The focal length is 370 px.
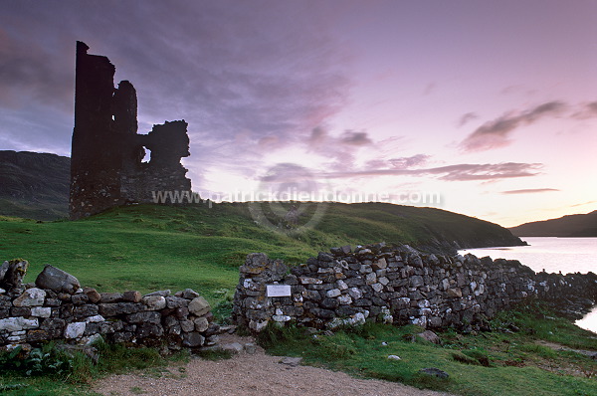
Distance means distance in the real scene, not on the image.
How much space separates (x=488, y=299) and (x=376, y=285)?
6789 mm

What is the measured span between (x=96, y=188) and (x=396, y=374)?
1646 inches

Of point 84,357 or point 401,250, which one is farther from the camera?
point 401,250

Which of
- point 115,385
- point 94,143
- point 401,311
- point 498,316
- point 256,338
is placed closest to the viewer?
point 115,385

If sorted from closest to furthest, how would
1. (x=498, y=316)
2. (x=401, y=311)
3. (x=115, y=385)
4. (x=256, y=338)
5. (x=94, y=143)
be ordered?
(x=115, y=385) < (x=256, y=338) < (x=401, y=311) < (x=498, y=316) < (x=94, y=143)

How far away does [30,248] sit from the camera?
20.6 m

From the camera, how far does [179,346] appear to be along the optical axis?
8.70 meters

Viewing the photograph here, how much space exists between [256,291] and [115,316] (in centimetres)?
388

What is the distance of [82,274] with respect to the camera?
16.1 m

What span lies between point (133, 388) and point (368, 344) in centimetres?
606

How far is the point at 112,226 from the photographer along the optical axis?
98.5ft

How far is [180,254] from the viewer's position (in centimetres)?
2364

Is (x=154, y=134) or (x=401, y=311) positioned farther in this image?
(x=154, y=134)

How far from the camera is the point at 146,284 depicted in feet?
49.3

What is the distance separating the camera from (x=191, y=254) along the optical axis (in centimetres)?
2380

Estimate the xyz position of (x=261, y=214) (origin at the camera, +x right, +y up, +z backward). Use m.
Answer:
(-4.77, -2.10, -47.22)

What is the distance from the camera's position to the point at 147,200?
42656mm

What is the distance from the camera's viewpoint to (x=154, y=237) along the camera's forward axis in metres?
26.7

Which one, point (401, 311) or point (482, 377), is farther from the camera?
point (401, 311)

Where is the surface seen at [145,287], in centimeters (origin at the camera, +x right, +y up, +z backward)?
(-601, -350, -1452)

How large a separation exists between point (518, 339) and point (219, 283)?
39.1 ft

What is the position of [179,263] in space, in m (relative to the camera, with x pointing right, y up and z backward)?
(-6.89, -3.78, -21.39)

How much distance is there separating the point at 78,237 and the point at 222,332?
18890mm
